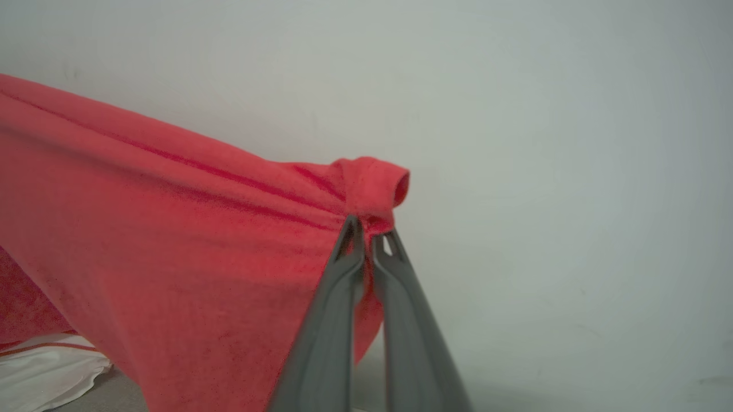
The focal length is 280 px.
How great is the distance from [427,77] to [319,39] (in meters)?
0.08

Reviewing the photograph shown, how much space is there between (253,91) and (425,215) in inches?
7.02

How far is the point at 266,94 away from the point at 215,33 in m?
0.05

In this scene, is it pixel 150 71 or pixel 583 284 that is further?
pixel 583 284

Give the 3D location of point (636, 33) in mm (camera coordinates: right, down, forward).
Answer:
(175, -109, 170)

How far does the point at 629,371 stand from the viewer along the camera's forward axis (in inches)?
12.88

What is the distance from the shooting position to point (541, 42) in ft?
0.59

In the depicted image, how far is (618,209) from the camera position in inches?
9.03

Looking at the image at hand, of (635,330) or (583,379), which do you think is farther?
(583,379)

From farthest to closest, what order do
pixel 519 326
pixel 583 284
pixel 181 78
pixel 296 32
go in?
pixel 519 326 → pixel 583 284 → pixel 181 78 → pixel 296 32

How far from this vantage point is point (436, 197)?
24.5 cm

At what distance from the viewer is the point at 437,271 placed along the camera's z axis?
28.7 cm

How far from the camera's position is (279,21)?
0.19m

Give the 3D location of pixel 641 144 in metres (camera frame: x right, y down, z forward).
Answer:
(0.207, -0.043, 0.201)

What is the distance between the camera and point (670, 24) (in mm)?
165

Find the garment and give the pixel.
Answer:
[172, 240]

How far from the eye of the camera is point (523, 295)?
0.947 ft

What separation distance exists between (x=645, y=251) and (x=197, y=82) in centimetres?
41.9
